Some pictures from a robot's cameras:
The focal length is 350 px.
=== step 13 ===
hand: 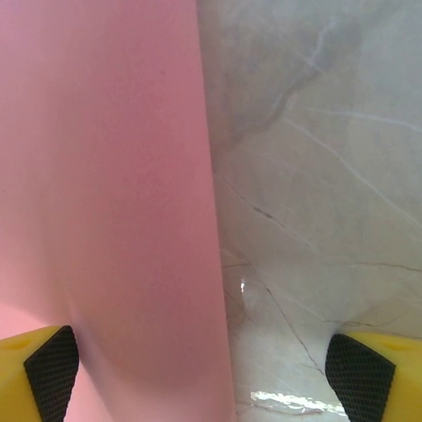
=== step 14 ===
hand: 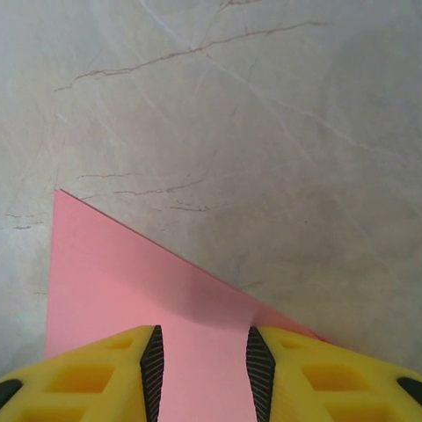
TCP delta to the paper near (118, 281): left 3 cm, up 0 cm, forward 2 cm
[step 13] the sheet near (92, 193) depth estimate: 8 cm
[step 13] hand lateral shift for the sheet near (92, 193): left 3 cm
